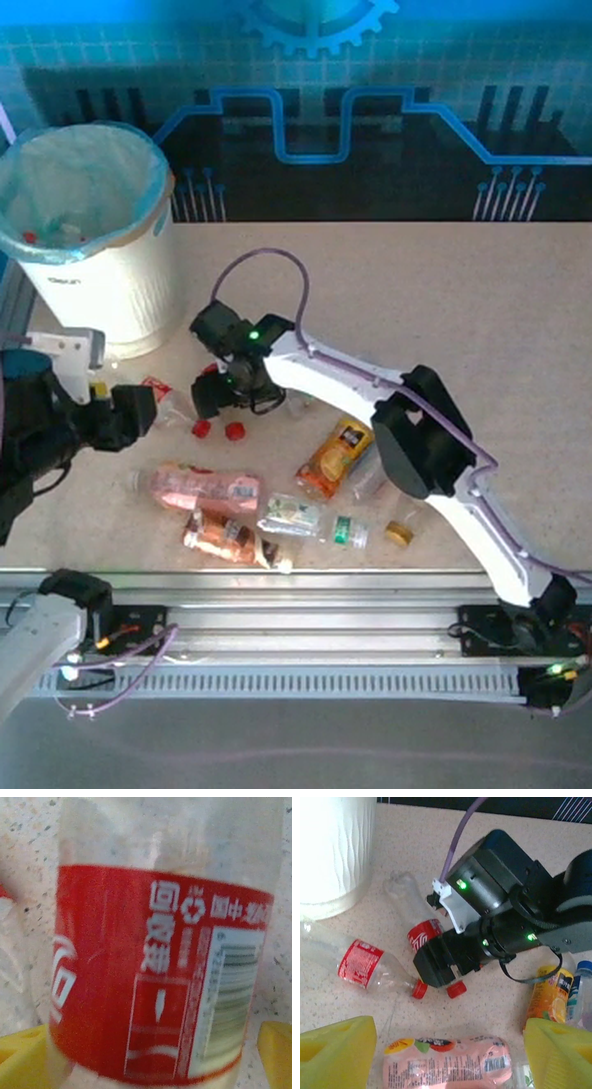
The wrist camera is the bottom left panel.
The sideways and vertical offset from the gripper's axis to the red-labelled bottle at (158, 973) is 0.1 cm left and 4.6 cm up.
The red-labelled bottle at (158, 973) has a depth from the camera of 4.8 cm.
